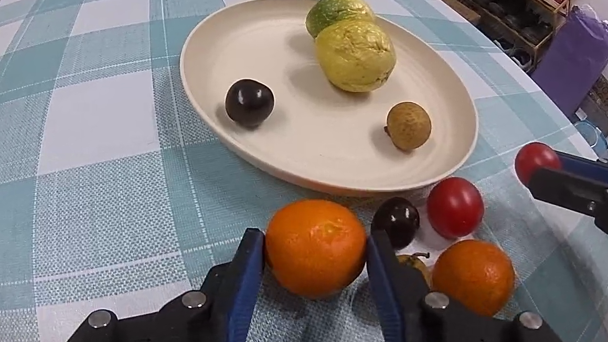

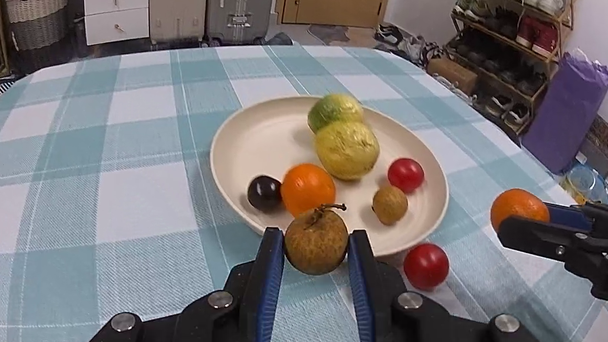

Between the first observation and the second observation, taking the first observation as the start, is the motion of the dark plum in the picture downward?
Yes.

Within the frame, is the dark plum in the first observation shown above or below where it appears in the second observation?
Above.

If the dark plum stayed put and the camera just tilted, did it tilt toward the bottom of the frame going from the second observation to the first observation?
Yes.

